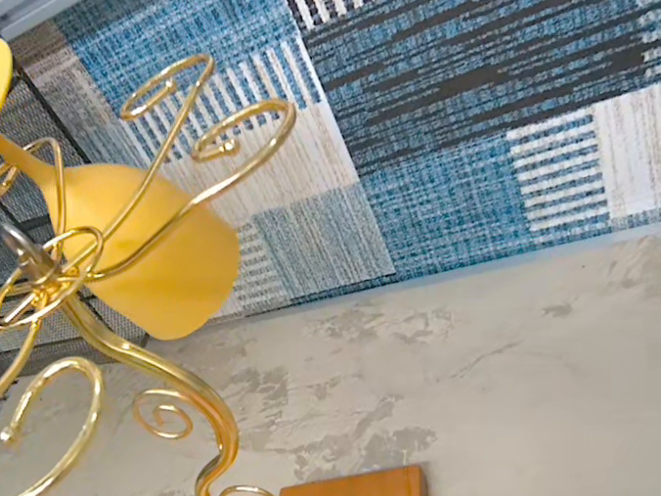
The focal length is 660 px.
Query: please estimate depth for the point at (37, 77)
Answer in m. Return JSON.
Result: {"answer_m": 0.680}
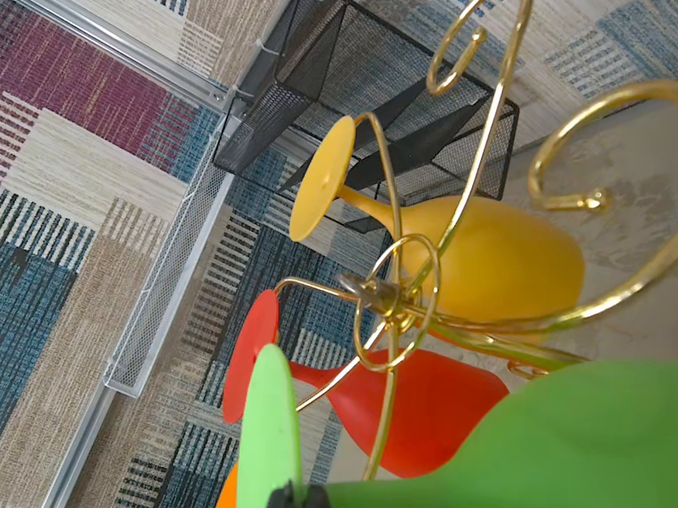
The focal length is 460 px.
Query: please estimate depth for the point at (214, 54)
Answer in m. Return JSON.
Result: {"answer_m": 0.748}
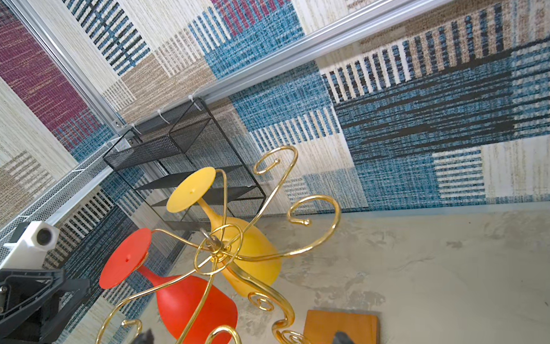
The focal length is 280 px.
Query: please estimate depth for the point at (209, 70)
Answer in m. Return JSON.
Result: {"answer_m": 0.610}
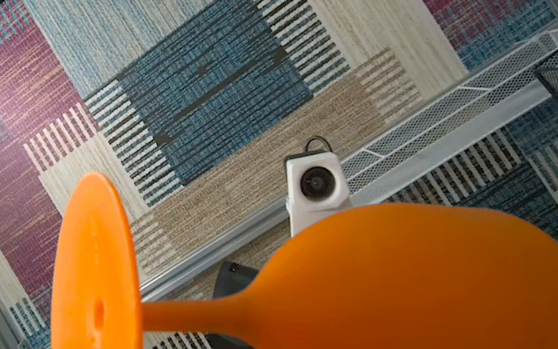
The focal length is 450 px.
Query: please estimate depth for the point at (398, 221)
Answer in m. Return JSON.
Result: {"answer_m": 0.176}
